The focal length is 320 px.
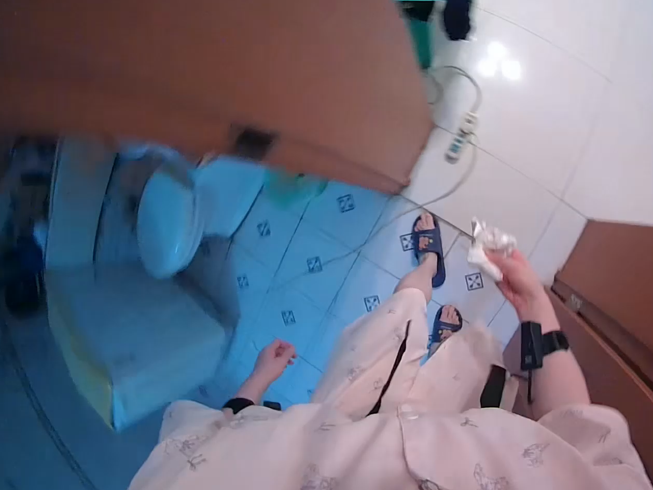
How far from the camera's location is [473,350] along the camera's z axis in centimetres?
62.4

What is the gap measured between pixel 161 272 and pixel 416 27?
1523 mm

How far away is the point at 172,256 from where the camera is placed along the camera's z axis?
130.4 centimetres

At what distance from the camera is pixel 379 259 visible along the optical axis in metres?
1.23

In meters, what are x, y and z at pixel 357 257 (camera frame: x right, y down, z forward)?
(0.124, 0.051, 1.271)

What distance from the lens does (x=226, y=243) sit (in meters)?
1.52

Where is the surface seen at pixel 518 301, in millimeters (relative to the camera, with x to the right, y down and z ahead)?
(305, 94, 438)

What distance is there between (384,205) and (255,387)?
0.86 meters

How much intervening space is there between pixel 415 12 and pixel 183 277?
1.63 metres

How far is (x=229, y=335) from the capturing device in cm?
151.1

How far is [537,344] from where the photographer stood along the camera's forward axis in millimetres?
359

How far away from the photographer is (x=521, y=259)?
0.44 m

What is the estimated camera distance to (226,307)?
1558 millimetres

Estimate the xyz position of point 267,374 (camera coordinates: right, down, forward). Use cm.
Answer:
(-11.4, 24.0, 55.4)

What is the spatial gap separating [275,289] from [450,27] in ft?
4.05

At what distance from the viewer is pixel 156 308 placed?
164.1cm
